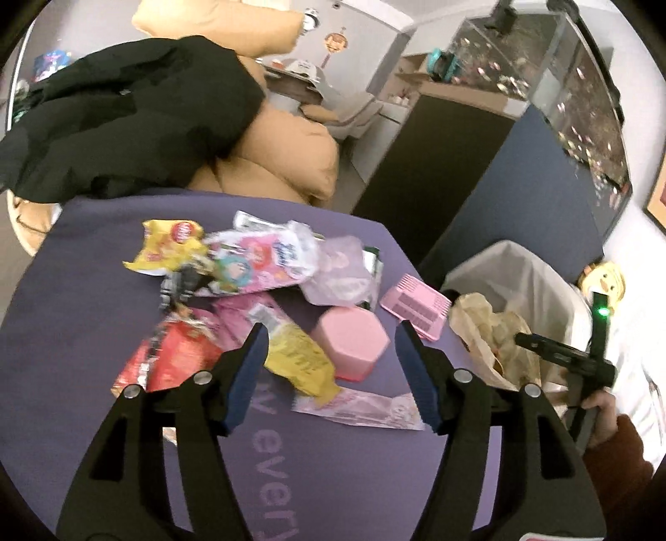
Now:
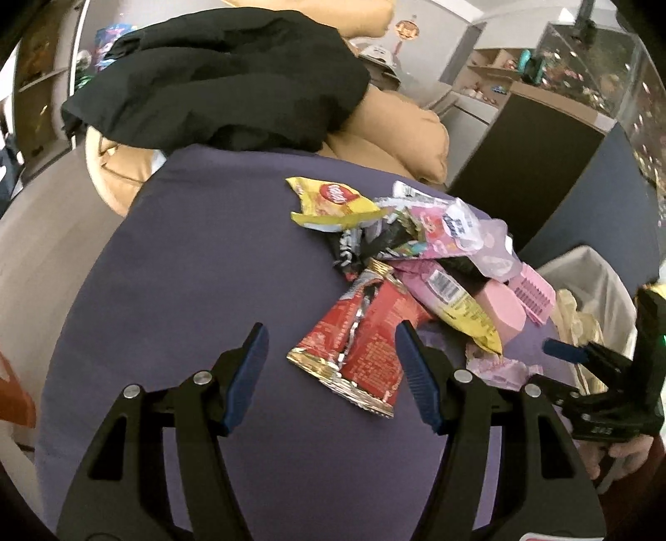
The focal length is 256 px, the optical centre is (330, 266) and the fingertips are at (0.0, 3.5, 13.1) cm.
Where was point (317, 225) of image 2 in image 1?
[146, 271]
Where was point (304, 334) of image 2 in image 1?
[116, 377]
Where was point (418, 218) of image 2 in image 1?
[246, 249]
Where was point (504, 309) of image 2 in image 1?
[348, 339]
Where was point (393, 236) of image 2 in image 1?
[195, 278]
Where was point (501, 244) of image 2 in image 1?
[356, 262]
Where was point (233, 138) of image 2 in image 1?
[108, 186]
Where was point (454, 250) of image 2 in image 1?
[284, 280]
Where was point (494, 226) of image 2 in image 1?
[345, 244]
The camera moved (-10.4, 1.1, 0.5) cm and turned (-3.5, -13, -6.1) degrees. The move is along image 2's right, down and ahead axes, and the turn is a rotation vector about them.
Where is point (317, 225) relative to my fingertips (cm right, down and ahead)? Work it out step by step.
Match in image 1: (146, 271)
Lens distortion: too large to triangulate
Depth by eye: about 20.5 cm
Right of the camera = (x - centre x) * depth / focal length = (317 - 330) * 20.5 / 256 = -1.0 cm
Down from the camera = (y - centre y) * depth / focal length = (225 - 266) * 20.5 / 256 = -3.3 cm
From the fingertips = (right, down, depth) - fingertips = (-1.0, -3.3, 20.5) - (0.0, 3.5, 13.1) = (-1.0, -6.8, 7.4) cm
Between the fingers? no
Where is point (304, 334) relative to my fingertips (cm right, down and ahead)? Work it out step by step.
Match in image 1: (116, 377)
Lens distortion: too large to triangulate
Depth by eye: about 15.9 cm
Right of the camera: about -1.6 cm
Down from the camera: about 4.4 cm
From the fingertips = (right, down, depth) - fingertips = (-1.6, 4.4, 15.9) - (0.0, 3.5, 13.1) = (-1.6, 0.9, 2.8) cm
Between the fingers? no
